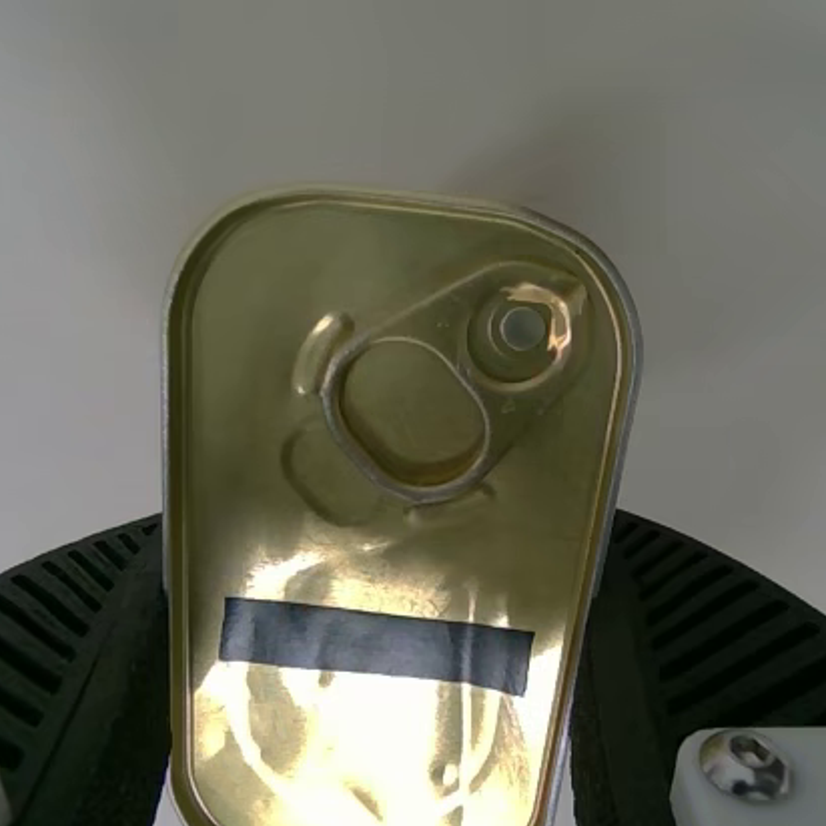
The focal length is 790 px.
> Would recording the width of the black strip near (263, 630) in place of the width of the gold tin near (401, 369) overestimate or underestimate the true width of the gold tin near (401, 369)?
underestimate
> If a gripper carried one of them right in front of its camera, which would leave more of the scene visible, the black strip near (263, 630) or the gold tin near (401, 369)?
the black strip
